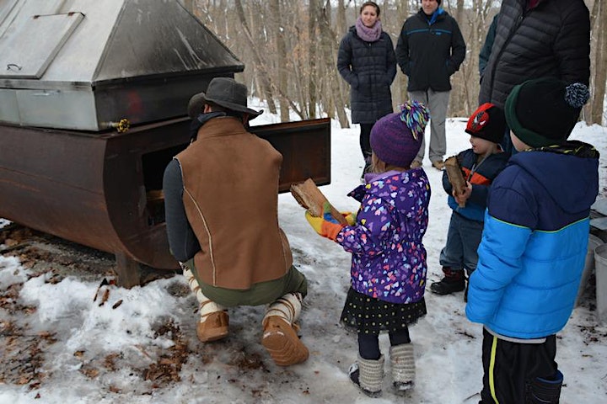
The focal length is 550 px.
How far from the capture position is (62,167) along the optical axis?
3.38 meters

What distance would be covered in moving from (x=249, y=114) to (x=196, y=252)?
2.68ft

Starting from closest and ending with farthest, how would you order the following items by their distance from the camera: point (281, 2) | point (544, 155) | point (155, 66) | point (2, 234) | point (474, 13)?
1. point (544, 155)
2. point (155, 66)
3. point (2, 234)
4. point (281, 2)
5. point (474, 13)

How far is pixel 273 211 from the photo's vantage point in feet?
9.89

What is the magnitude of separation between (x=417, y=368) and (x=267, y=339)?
0.88m

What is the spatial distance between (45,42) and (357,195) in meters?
2.42

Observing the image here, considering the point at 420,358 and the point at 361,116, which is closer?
the point at 420,358

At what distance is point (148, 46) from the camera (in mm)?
3580

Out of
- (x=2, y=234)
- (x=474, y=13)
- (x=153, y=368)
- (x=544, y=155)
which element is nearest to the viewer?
(x=544, y=155)

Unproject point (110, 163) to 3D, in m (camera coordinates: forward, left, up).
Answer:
(3.20, 1.12, 0.22)

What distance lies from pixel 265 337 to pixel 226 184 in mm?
813

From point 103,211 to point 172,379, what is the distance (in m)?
1.07

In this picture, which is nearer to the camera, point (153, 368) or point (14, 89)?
point (153, 368)

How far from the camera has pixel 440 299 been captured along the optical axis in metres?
3.82

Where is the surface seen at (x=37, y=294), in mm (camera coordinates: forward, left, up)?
(3678, 1771, -615)

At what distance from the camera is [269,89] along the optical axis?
54.5 ft

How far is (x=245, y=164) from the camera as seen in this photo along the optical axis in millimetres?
2889

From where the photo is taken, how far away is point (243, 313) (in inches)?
141

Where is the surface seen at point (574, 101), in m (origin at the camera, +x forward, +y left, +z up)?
(2.20, -1.08, 0.40)

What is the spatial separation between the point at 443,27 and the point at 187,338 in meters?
4.54

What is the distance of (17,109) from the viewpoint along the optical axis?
3.68 meters

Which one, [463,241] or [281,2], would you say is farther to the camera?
[281,2]

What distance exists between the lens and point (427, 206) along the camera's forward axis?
265 centimetres
